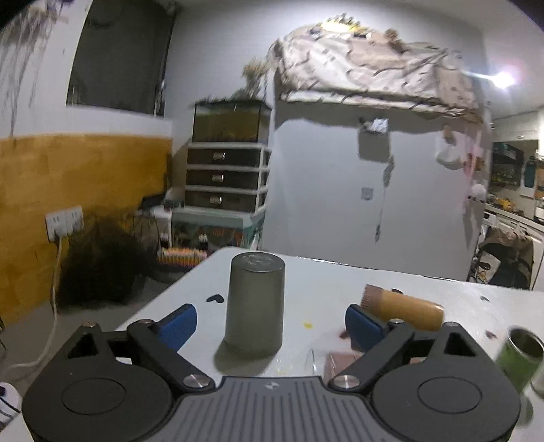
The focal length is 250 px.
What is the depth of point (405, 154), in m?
0.95
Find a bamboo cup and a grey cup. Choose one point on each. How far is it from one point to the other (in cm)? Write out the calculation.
Bamboo cup: at (405, 309), depth ≈ 28.0 cm
Grey cup: at (256, 306), depth ≈ 26.6 cm
Difference across the image ≈ 18.5 cm
Depth difference = 28.0 - 26.6 = 1.4 cm
Total distance = √(difference across the image² + depth difference²) = √(18.5² + 1.4²) = 18.6 cm
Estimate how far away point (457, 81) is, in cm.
72.3
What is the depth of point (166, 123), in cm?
111.9
